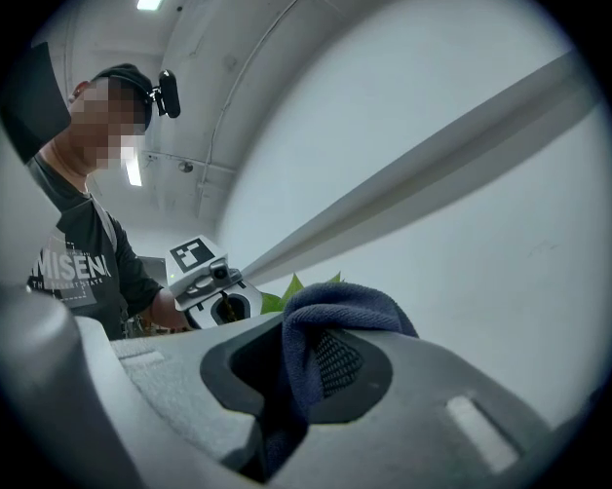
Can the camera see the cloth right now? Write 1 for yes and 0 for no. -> 1
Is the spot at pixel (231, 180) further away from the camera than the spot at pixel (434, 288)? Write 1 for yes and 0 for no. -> 1
